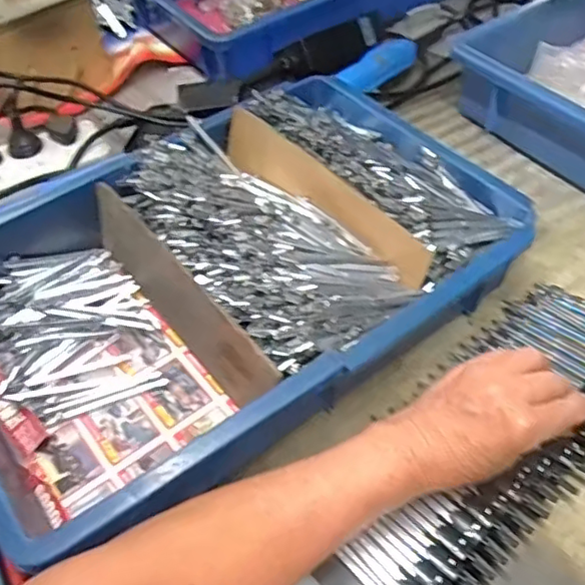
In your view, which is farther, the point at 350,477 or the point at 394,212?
the point at 394,212

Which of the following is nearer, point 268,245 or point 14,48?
point 268,245

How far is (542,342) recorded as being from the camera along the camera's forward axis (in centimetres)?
45.8

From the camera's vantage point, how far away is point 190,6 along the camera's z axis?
0.869 metres

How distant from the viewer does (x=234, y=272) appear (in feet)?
1.481

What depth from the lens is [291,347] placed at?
40.4 cm

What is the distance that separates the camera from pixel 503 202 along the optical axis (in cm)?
49.1

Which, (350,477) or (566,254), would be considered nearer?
(350,477)

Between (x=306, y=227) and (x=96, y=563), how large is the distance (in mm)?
269

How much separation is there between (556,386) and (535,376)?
0.052 ft

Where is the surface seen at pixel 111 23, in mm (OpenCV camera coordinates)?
(-239, -354, 839)

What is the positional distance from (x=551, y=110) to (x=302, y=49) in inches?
10.85

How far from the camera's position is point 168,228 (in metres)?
0.504

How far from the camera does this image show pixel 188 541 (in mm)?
291

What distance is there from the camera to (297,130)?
52.9 centimetres

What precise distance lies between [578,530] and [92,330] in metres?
0.382

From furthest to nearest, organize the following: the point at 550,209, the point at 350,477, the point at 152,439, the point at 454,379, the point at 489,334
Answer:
the point at 550,209, the point at 489,334, the point at 152,439, the point at 454,379, the point at 350,477

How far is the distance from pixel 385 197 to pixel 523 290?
0.481 ft

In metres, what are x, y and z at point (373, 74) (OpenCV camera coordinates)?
(0.088, -0.236, 0.684)

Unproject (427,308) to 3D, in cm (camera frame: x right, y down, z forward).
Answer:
(9.3, 1.1, 42.0)

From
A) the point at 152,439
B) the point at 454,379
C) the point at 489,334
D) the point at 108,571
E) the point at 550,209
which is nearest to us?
the point at 108,571

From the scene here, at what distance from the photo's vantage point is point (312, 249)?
445mm

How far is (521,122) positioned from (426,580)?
43.3cm
